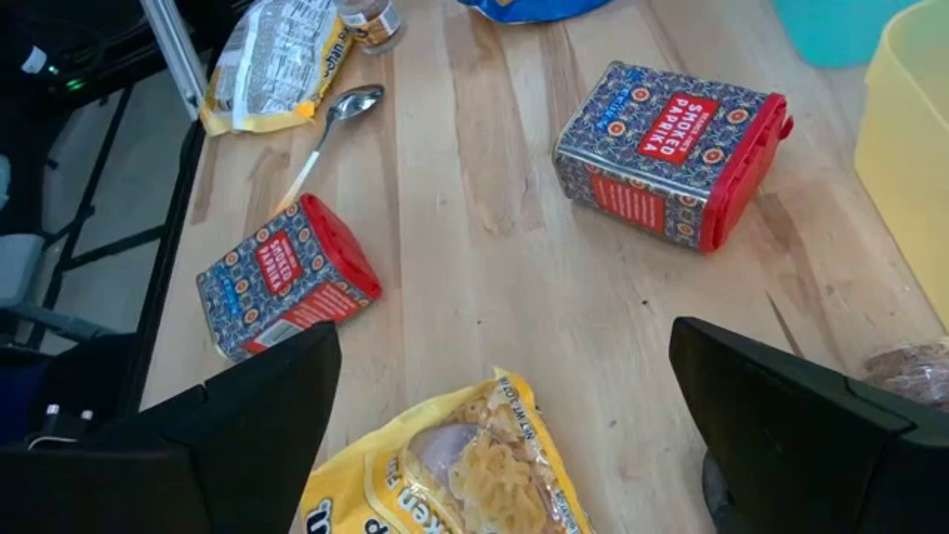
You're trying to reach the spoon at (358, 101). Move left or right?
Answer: left
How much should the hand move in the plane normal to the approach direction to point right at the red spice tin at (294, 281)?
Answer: left: 0.101 m, down: 0.040 m
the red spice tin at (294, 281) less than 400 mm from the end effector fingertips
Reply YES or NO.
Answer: YES
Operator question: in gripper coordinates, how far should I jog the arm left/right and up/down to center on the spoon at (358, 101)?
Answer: left: 0.094 m, up: 0.043 m
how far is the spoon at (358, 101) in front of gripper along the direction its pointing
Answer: 0.278 m
